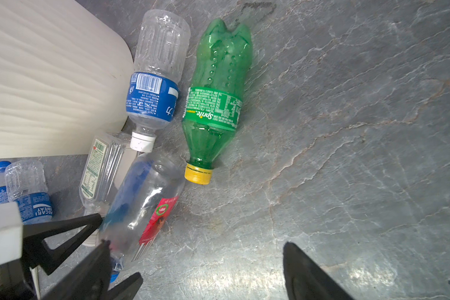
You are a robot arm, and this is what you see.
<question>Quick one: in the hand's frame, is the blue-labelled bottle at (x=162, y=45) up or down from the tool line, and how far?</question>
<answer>Up: 3.0 inches</answer>
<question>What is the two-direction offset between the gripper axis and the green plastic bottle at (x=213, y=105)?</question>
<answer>Right: 0.8 inches, up: 1.2 inches</answer>
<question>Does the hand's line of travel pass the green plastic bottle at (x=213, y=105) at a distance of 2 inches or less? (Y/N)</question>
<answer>Y</answer>
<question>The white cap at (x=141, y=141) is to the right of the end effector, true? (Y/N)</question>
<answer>N</answer>
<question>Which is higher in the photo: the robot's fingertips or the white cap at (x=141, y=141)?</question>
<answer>The white cap at (x=141, y=141)</answer>
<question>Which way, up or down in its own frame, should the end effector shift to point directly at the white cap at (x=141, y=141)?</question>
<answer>Down</answer>
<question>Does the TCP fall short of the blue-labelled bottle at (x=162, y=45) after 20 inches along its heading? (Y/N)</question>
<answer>N</answer>
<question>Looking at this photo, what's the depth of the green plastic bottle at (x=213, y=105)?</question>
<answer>7.6 inches</answer>
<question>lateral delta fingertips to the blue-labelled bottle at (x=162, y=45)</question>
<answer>Left: 1.5 inches</answer>
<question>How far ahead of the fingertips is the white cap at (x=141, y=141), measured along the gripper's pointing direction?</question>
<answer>6.6 inches</answer>
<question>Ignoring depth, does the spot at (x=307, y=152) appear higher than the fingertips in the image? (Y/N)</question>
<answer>Y</answer>
